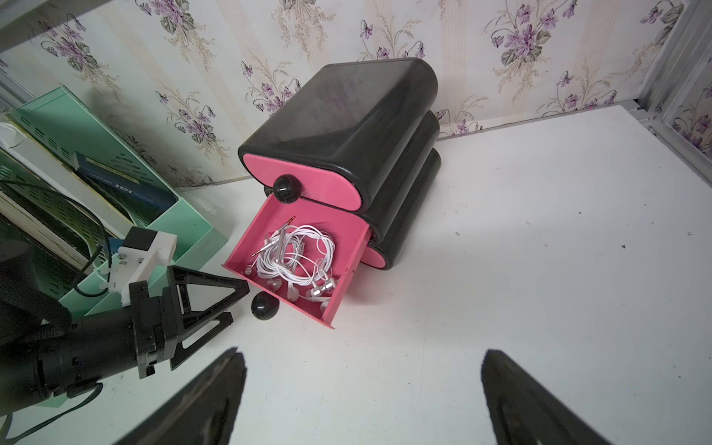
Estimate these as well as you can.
Which is closer to the camera if you compare the spot at pixel 471,282 and the spot at pixel 603,408? the spot at pixel 603,408
Which is closer to the camera if you compare the spot at pixel 397,343 and the spot at pixel 224,409? the spot at pixel 224,409
Which is closer to the camera if you compare the spot at pixel 639,391 and the spot at pixel 278,38? the spot at pixel 639,391
Any idea how far the spot at pixel 224,409 is from the spot at pixel 397,343? 24.4cm
How far are the spot at pixel 278,38 and the spot at pixel 471,282 from each other? 47.6cm
What distance separates the spot at pixel 181,126 from the camera? 56.7cm
Tell me the distance between the spot at pixel 181,126 and the spot at pixel 639,391. 81.0cm
